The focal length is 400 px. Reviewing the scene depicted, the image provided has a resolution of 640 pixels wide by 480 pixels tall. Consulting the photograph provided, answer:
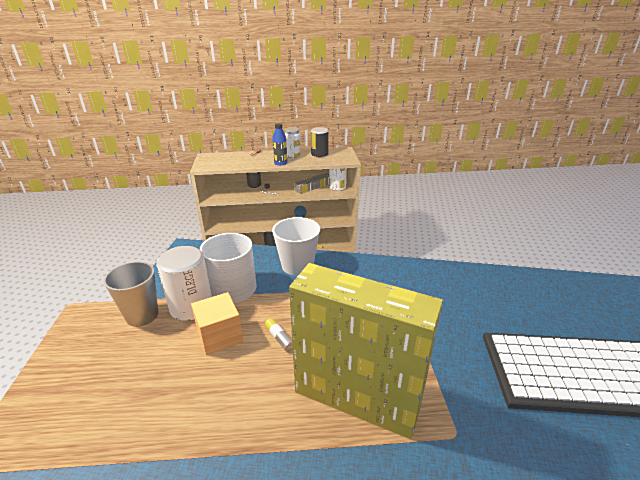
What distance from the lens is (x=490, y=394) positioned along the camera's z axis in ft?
1.83

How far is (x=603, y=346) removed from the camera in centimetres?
61.0

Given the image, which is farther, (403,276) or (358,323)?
(403,276)

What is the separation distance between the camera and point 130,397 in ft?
1.82

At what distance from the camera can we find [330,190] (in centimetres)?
174.6

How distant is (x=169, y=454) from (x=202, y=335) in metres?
0.16

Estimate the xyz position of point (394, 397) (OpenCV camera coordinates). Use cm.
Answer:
(8.9, 18.7, 47.6)

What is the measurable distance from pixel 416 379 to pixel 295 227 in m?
0.44

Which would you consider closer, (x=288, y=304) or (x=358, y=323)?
(x=358, y=323)

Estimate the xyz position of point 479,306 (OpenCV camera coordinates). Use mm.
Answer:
(284, 118, 712)

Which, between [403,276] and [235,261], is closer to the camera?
[235,261]

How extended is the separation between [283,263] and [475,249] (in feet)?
6.16

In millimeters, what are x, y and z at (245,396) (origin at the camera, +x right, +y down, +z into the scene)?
(-104, 218, 556)

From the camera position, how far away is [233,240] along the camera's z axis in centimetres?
75.0

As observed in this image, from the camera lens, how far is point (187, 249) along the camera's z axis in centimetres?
66.9

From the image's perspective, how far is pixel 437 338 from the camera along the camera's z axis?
2.124 feet

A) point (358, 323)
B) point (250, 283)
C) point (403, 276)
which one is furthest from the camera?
point (403, 276)

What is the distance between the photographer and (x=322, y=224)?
1774 mm

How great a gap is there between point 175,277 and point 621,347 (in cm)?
69.5

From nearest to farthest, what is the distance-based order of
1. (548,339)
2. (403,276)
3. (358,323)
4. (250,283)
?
(358,323)
(548,339)
(250,283)
(403,276)

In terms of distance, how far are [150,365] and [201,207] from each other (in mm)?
1156

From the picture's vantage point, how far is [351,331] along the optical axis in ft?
1.48

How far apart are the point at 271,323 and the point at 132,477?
0.890 ft
